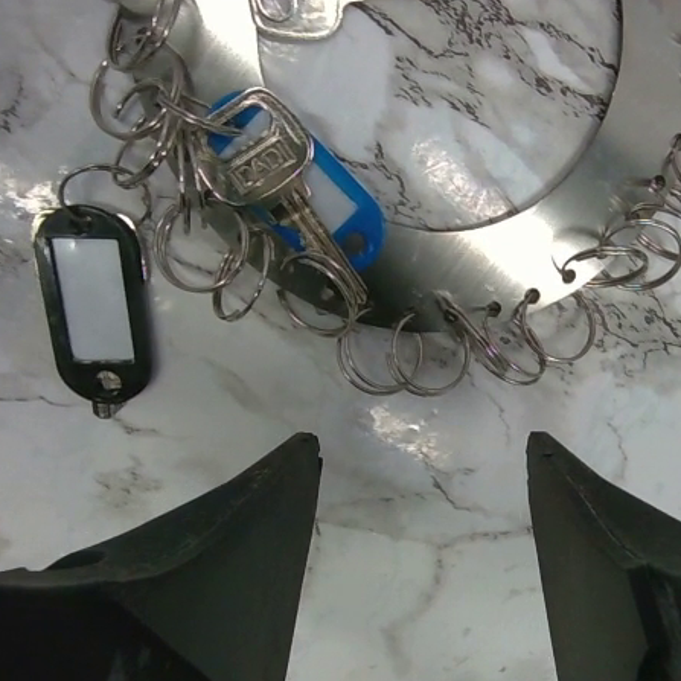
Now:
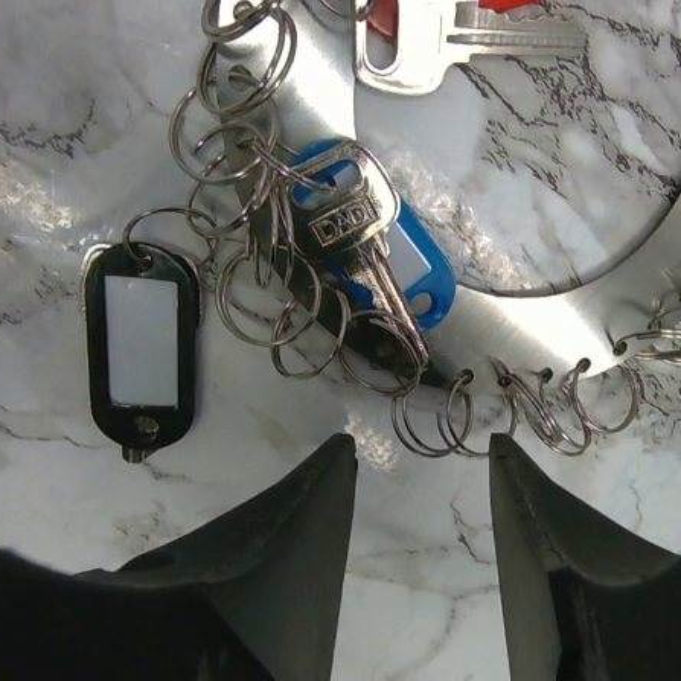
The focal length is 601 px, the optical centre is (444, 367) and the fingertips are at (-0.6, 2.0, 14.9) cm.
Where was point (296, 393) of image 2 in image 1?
[249, 343]
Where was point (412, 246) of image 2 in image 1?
[335, 187]
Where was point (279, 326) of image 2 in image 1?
[218, 275]
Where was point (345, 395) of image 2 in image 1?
[294, 342]
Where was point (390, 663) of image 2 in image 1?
[383, 615]
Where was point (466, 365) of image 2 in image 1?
[409, 303]
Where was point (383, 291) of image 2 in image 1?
[310, 233]
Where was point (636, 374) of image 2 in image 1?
[593, 304]
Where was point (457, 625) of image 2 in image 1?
[446, 575]
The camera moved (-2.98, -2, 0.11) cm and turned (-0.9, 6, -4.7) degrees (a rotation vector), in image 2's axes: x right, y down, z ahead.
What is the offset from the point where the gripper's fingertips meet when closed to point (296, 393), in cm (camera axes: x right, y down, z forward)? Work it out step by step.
Same point in image 1: (249, 343)
Lens distortion: small
With the camera's turn undone = (249, 343) rotated by (0.9, -6, 4.7) degrees = (180, 313)
Disparity in x = 180 - 296 = -116 px
Pixels from centre = 180 - 444 = -264 px
Depth = (focal length × move right - pixels from centre × move ahead) / disparity = (601 × (-2.98) - (-264) × 0.11) / (-116) = (-1790.98 - (-29.04)) / (-116) = -1761.94 / (-116) = 15.2 cm
Right of the camera = (x - centre x) × depth / focal length = (296 - 444) × 15.2 / 601 = -3.7 cm
Down from the camera = (y - centre y) × depth / focal length = (393 - 367) × 15.2 / 601 = 0.7 cm
Offset = (right, down, depth) - fingertips = (-3.7, 0.7, 15.2) - (-0.6, 2.0, 14.9) = (-3.1, -1.3, 0.3) cm
Between the fingers? maybe
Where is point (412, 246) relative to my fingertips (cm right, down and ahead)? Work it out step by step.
Same point in image 1: (335, 187)
Lens distortion: small
With the camera's turn undone = (335, 187) rotated by (0.9, -6, 4.7) degrees = (284, 161)
Disparity in x = 284 - 412 = -128 px
Pixels from centre = 284 - 444 = -160 px
Depth = (focal length × move right - pixels from centre × move ahead) / disparity = (601 × (-2.98) - (-160) × 0.11) / (-128) = (-1790.98 - (-17.6)) / (-128) = -1773.38 / (-128) = 13.9 cm
Right of the camera = (x - centre x) × depth / focal length = (412 - 444) × 13.9 / 601 = -0.7 cm
Down from the camera = (y - centre y) × depth / focal length = (246 - 367) × 13.9 / 601 = -2.8 cm
Offset = (right, down, depth) - fingertips = (-0.7, -2.8, 13.9) - (-0.6, 2.0, 14.9) = (-0.1, -4.8, -1.0) cm
Between the fingers? no
